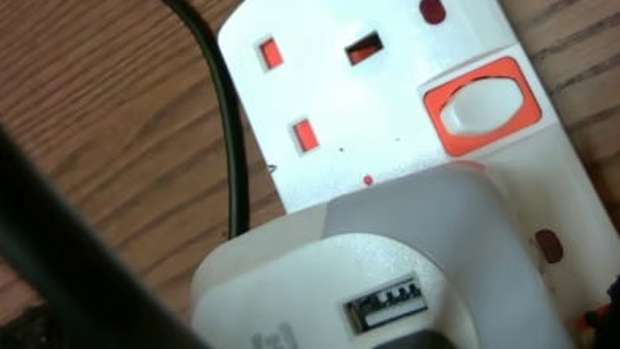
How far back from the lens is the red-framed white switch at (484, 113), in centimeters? 10.7 cm
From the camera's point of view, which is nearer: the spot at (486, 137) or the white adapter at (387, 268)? the white adapter at (387, 268)
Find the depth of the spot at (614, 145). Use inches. 4.6 in
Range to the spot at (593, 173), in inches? 4.7 in
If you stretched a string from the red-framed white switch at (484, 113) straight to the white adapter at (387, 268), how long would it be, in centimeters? 4.5 cm
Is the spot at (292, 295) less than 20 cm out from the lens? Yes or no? yes
